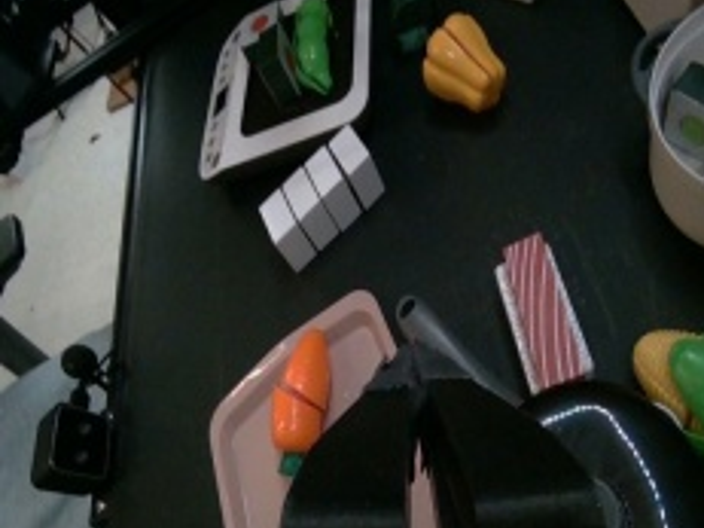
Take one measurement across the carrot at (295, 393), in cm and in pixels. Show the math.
True span ≈ 4.0 cm
Endpoints: (272, 393), (330, 393)
Span in the image = 330 − 272 = 58 px
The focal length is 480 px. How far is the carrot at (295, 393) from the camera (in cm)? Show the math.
Depth = focal length × true span / span in the image = 480 × 4.0 / 58 = 33.1 cm
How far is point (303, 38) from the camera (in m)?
0.43
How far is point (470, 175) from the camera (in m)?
0.39
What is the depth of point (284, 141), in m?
0.43
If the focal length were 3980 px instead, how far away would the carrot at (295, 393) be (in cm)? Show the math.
Depth = focal length × true span / span in the image = 3980 × 4.0 / 58 = 274.5 cm
